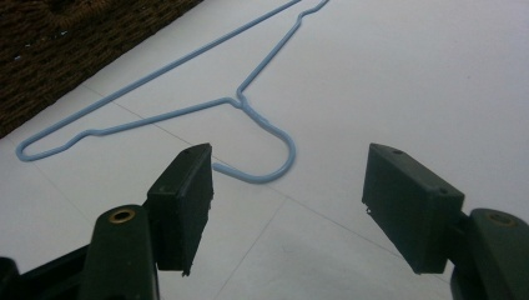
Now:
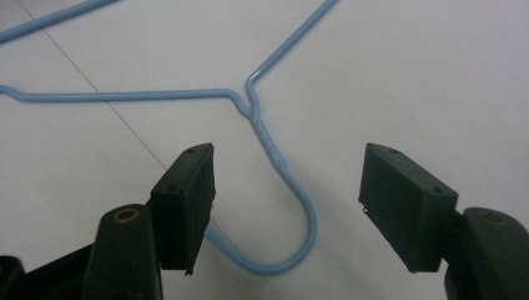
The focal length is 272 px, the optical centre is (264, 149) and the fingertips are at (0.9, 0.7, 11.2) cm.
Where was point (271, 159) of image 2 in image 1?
[259, 123]
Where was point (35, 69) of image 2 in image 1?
[107, 119]
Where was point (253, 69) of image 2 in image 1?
[240, 82]
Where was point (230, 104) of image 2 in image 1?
[228, 105]
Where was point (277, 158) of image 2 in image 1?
[263, 122]
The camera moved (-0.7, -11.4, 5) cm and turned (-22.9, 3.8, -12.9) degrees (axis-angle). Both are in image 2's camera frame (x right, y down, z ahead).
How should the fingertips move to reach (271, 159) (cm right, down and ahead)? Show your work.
Same point in image 1: (259, 123)
Lens distortion: small
Corrected for the turn = (259, 123) rotated by (22.9, -3.8, 12.9) degrees = (259, 0)
Disparity in y = 0 - 159 = -159 px
Pixels from centre = 0 - 149 = -149 px
Depth = (focal length · move down - pixels from centre · move ahead) / disparity = (272 · (-11.4) - (-149) · 5) / (-159) = (-3100.8 - (-745)) / (-159) = -2355.8 / (-159) = 14.8 cm
Right of the camera = (x - centre x) · depth / focal length = (271 - 264) · 14.8 / 272 = 0.4 cm
Down from the camera = (y - centre y) · depth / focal length = (159 - 149) · 14.8 / 272 = 0.5 cm
Offset = (right, down, depth) - fingertips = (0.4, 0.5, 14.8) - (0.9, 0.7, 11.2) = (-0.5, -0.2, 3.6) cm
Between the fingers? no
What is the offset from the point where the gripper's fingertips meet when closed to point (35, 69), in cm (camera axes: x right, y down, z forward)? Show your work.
Same point in image 1: (107, 119)
Lens distortion: small
Corrected for the turn = (107, 119) rotated by (22.9, -3.8, 12.9) degrees = (79, -54)
Disparity in y = -54 - 69 = -123 px
Pixels from centre = -54 - 149 = -203 px
Depth = (focal length · move down - pixels from centre · move ahead) / disparity = (272 · (-11.4) - (-203) · 5) / (-123) = (-3100.8 - (-1015)) / (-123) = -2085.8 / (-123) = 17.0 cm
Right of the camera = (x - centre x) · depth / focal length = (35 - 264) · 17.0 / 272 = -14.3 cm
Down from the camera = (y - centre y) · depth / focal length = (69 - 149) · 17.0 / 272 = -5.0 cm
Offset = (right, down, depth) - fingertips = (-14.3, -5.0, 17.0) - (0.9, 0.7, 11.2) = (-15.2, -5.7, 5.8) cm
Between the fingers? no
